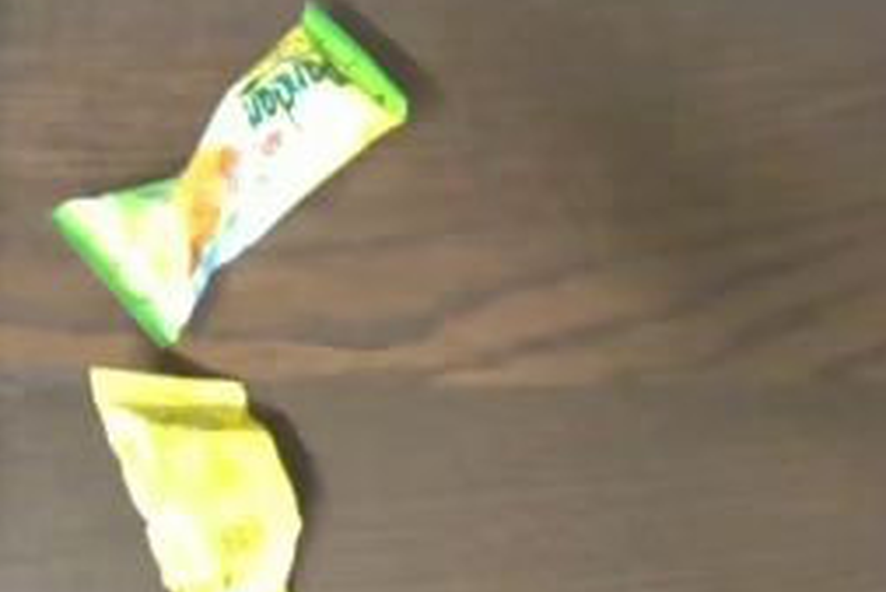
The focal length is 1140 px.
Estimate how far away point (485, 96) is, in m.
0.426
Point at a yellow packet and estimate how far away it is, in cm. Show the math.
Position in the image: (201, 457)
Edge pixels: (151, 540), (297, 501)
Size in the image = √((297 − 151)² + (540 − 501)²) = 151 px
True size ≈ 4.7 cm
Depth = focal length × true size ÷ size in the image = 1140 × 4.7 ÷ 151 = 35.5 cm
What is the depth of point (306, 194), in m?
0.396
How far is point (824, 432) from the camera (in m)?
0.414
